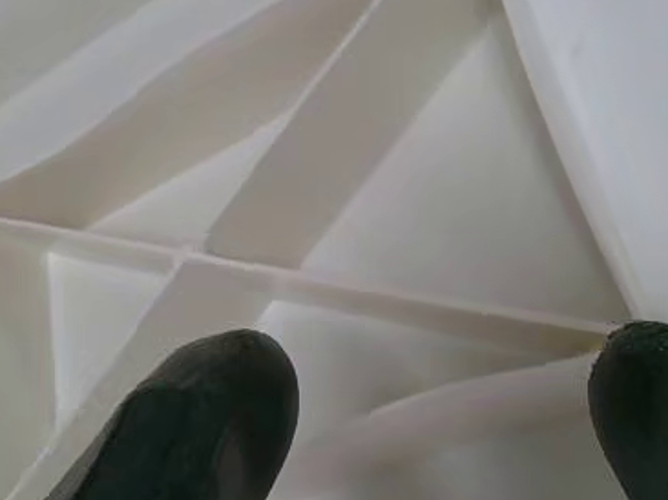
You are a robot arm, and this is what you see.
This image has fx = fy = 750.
Prompt: Which one is deeper in the image, the spot at pixel column 320, row 229 or the spot at pixel column 66, row 203? Answer in a sentence.
Response: Between the spot at pixel column 320, row 229 and the spot at pixel column 66, row 203, the one that lies farther from the camera is the spot at pixel column 66, row 203.

Prompt: The spot at pixel column 648, row 278 vs the spot at pixel column 647, row 340: how much deeper into the scene is the first? No need to be exact. Answer in a sentence.
Response: The depth of the spot at pixel column 648, row 278 exceeds that of the spot at pixel column 647, row 340 by 39 mm.

Prompt: depth from camera for the spot at pixel column 449, row 17
No need to be exact. Answer in a sentence.
Response: Looking through the camera, the spot at pixel column 449, row 17 is about 158 mm away.

Prompt: The spot at pixel column 192, row 125 nearer to the lens than the spot at pixel column 625, row 447?
Response: no

Prompt: If you stretched a string from the spot at pixel column 648, row 278 straight to the spot at pixel column 625, row 447, how long would it be? No need to be exact. Answer in a sentence.
Response: The distance separating the spot at pixel column 648, row 278 and the spot at pixel column 625, row 447 is roughly 45 mm.

